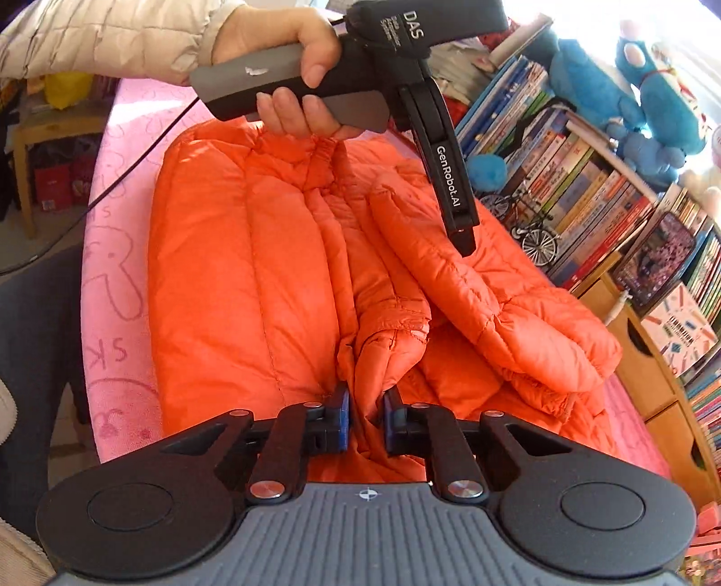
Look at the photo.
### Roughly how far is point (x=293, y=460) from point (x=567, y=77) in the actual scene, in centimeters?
About 63.8 cm apart.

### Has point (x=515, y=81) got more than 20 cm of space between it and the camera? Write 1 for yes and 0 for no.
1

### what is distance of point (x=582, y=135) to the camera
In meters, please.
I'd say 0.412 m.

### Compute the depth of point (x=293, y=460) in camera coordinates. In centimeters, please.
Close to 6.6 cm.

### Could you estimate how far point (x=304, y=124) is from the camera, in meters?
Somewhere near 0.166 m.

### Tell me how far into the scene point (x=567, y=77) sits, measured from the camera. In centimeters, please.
Estimated at 39.0 cm.

